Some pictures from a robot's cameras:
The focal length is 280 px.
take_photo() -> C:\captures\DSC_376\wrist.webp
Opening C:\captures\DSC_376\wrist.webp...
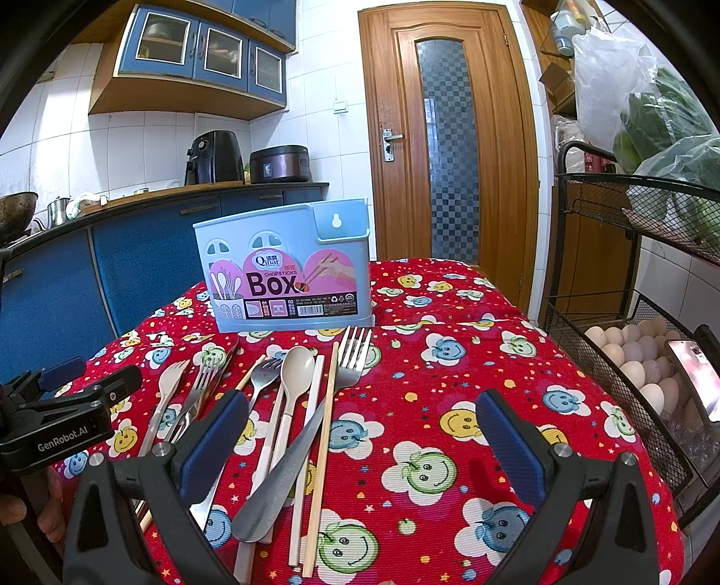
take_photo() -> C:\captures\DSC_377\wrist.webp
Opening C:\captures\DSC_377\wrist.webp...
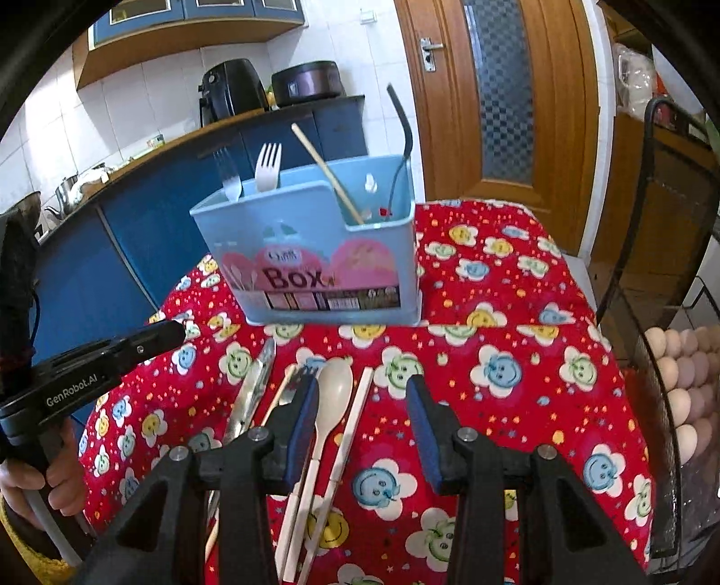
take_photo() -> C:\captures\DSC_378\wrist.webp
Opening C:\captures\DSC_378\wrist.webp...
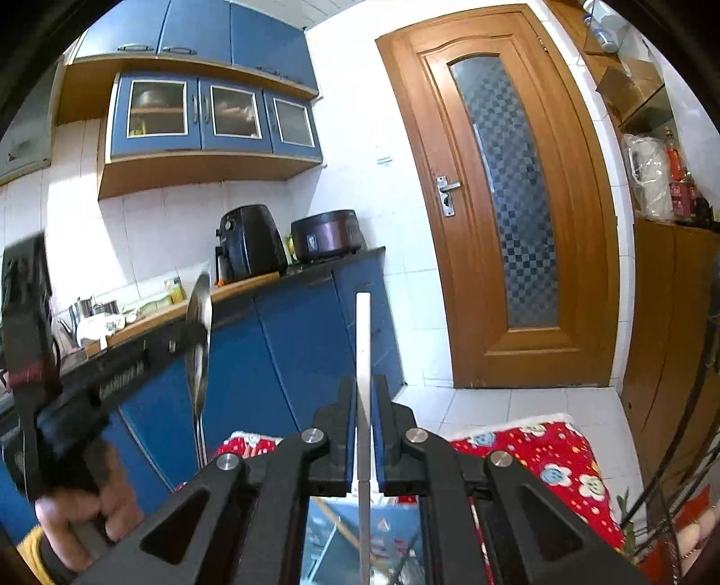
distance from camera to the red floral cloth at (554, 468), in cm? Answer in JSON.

{"value_cm": 22.3}

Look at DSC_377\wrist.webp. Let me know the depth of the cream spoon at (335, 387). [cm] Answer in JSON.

{"value_cm": 20.1}

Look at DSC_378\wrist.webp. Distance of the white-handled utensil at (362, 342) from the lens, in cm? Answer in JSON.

{"value_cm": 13.5}

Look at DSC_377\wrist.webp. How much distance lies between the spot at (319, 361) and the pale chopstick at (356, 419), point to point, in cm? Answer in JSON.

{"value_cm": 6.4}

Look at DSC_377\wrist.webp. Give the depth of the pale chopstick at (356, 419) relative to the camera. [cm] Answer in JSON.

{"value_cm": 18.0}

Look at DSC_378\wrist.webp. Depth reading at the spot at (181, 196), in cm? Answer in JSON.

{"value_cm": 96.2}

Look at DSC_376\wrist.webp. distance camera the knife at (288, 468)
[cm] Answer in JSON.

{"value_cm": 13.1}

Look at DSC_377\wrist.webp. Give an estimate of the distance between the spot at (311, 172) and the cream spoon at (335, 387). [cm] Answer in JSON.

{"value_cm": 18.1}

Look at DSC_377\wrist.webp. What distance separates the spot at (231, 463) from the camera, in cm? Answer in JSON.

{"value_cm": 6.1}

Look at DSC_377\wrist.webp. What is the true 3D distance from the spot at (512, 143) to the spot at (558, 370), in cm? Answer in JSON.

{"value_cm": 123.0}

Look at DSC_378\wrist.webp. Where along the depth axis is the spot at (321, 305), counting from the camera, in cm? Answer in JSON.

{"value_cm": 99.1}

